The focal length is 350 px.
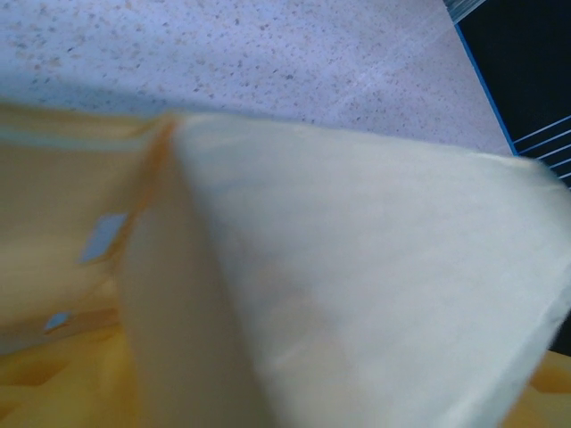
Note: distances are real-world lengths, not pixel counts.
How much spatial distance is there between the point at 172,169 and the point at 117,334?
0.272ft

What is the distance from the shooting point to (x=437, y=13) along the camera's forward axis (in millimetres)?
502

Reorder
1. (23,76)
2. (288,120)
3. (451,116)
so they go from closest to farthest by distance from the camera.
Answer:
(23,76), (288,120), (451,116)

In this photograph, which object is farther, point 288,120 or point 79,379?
point 288,120

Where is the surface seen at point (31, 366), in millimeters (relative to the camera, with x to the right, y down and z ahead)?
(-52, 31, 70)

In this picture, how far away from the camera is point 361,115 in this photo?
0.885ft

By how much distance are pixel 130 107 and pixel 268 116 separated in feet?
0.261

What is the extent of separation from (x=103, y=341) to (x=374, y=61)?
0.318 m

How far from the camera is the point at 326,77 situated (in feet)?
0.851

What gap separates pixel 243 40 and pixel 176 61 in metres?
0.056

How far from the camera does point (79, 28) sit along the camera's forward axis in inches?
6.01

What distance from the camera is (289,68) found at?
0.235m

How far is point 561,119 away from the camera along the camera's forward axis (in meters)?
0.478

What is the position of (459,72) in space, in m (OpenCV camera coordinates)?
(0.234, -0.189, 0.461)

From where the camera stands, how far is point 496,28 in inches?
21.20

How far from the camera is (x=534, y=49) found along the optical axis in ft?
1.645

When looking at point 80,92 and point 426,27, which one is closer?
point 80,92

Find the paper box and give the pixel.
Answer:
(376, 267)
